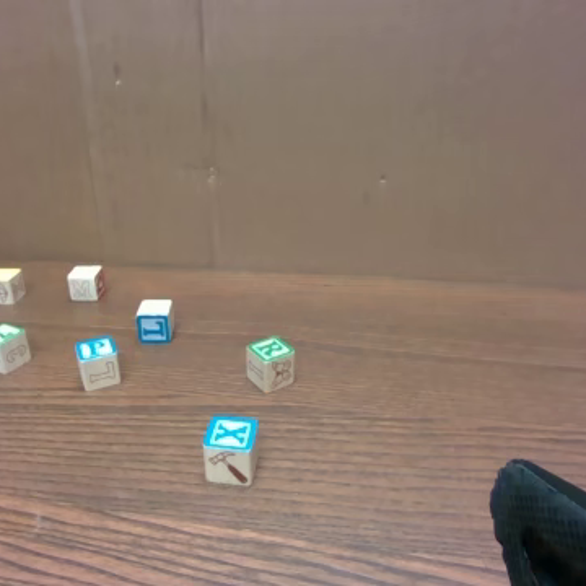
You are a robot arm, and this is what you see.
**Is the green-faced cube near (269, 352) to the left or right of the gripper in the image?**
right

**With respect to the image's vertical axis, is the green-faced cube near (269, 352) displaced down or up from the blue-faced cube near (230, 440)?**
up

